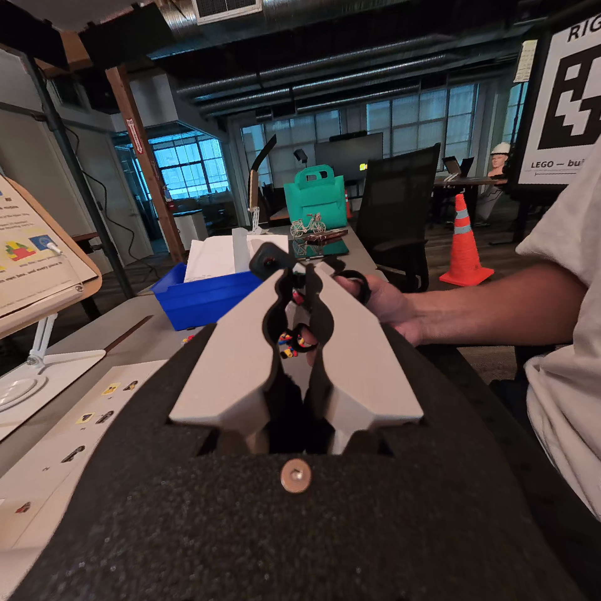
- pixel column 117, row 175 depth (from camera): 193.7 in
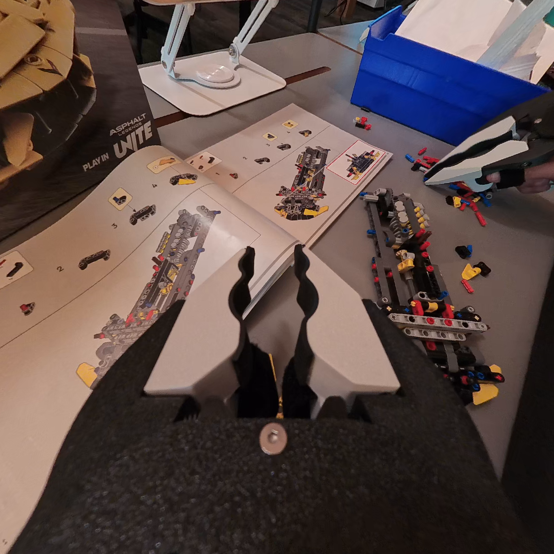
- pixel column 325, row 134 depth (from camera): 14.4 in
